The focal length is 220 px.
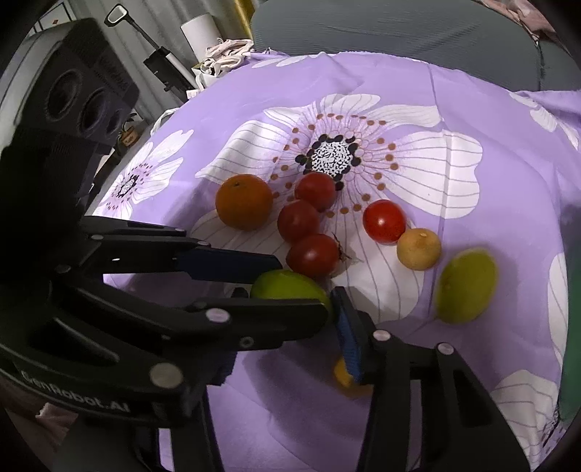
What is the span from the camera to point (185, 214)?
16.0 cm

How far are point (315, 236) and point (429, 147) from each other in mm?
111

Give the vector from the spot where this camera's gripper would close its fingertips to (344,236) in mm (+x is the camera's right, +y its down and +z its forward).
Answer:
(33, -37, 16)

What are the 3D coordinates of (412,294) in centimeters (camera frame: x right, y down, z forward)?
(7.0, 3.3, 11.3)

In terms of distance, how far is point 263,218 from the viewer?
6.07 inches

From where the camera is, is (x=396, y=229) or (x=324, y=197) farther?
(x=324, y=197)

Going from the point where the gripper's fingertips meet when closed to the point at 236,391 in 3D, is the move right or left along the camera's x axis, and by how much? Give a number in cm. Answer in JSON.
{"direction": "left", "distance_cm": 3.2}

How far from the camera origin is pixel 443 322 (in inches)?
3.78

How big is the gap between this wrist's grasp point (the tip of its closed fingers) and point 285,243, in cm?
4.1

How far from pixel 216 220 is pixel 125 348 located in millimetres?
143

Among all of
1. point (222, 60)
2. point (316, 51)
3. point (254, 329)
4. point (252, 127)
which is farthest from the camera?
point (222, 60)

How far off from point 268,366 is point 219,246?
0.094 metres

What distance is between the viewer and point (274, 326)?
71 millimetres

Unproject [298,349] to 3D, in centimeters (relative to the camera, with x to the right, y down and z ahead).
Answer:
(0.4, 6.2, 11.1)

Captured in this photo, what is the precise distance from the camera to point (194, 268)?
11.1 centimetres

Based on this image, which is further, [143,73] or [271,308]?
[143,73]

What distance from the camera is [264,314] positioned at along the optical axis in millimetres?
73

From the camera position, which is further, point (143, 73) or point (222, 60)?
point (143, 73)

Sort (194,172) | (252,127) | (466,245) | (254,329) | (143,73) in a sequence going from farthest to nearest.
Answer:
(143,73), (194,172), (252,127), (466,245), (254,329)

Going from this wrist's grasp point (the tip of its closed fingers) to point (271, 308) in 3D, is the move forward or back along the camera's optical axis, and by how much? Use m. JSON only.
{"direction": "back", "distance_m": 0.055}

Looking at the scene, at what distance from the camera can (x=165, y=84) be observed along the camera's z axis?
2.996ft

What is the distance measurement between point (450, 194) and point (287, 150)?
13.5 centimetres

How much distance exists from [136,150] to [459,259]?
7.122 ft

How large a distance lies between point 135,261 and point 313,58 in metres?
0.462

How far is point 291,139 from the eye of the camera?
18.0 centimetres

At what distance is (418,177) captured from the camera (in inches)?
5.39

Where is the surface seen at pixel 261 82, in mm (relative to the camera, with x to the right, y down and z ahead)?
(-55, -275, 325)
